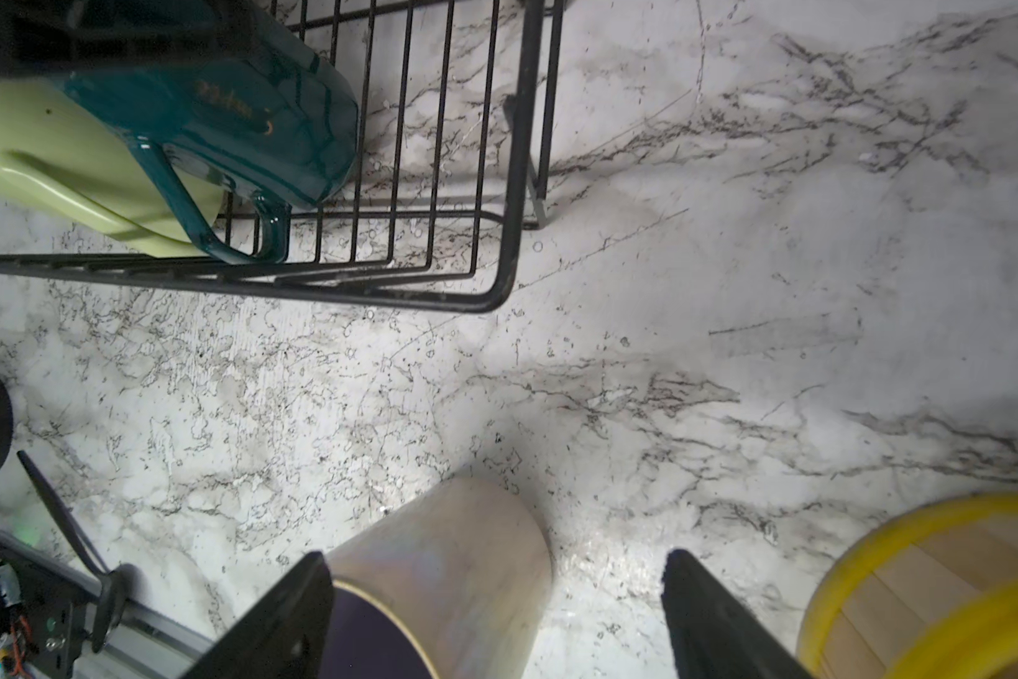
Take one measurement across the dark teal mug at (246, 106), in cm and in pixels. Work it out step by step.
Physical size: about 9.6 cm
Edge pixels: (155, 185), (312, 51)
Size in the image = sqrt((312 - 155)^2 + (185 - 51)^2) = 206 px
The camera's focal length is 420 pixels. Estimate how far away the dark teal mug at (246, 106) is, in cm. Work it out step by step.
Distance = focal length * physical size / size in the image = 420 * 9.6 / 206 = 19.6 cm
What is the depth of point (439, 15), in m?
0.25
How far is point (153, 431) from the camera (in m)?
0.33
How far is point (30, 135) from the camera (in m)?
0.19
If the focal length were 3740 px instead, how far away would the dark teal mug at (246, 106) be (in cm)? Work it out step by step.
Distance = focal length * physical size / size in the image = 3740 * 9.6 / 206 = 174.3 cm
